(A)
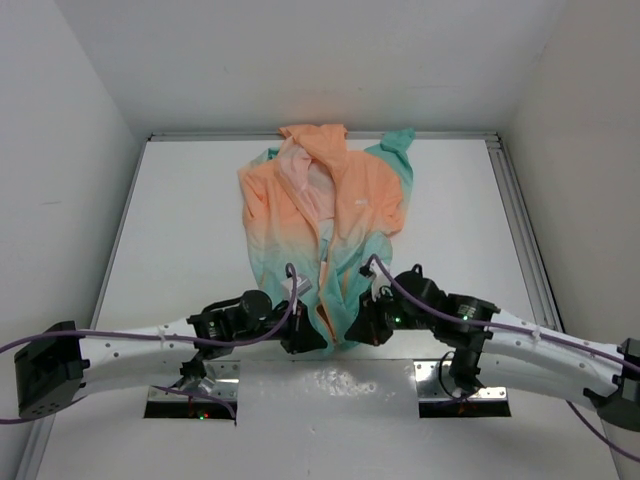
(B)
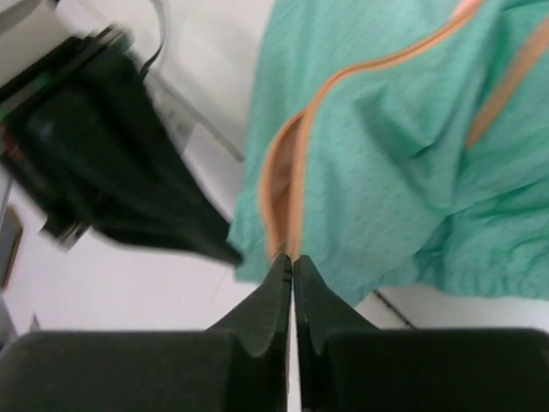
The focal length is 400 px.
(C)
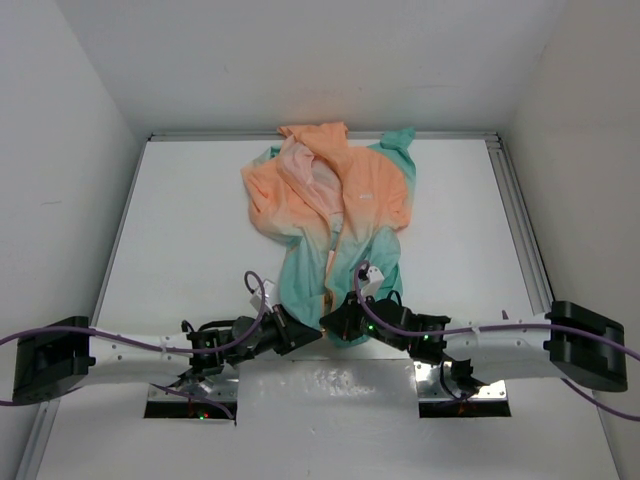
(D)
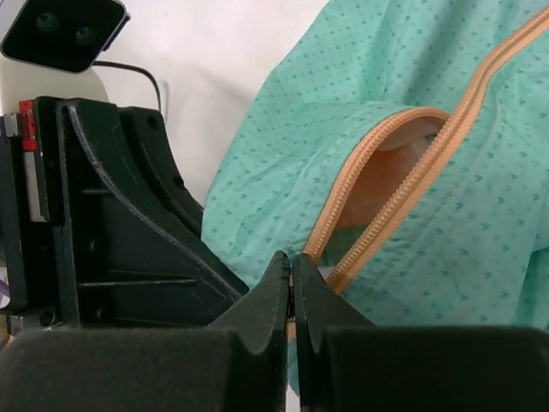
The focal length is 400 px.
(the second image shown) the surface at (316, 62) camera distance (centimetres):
29
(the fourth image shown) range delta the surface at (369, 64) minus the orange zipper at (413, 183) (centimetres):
6
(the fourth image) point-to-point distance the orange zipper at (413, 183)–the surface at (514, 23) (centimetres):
11
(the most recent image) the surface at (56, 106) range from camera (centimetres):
17
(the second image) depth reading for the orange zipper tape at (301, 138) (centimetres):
20
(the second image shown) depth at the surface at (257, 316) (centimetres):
9
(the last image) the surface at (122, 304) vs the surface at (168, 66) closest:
surface at (122, 304)
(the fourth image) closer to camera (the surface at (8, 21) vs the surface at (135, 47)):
surface at (8, 21)
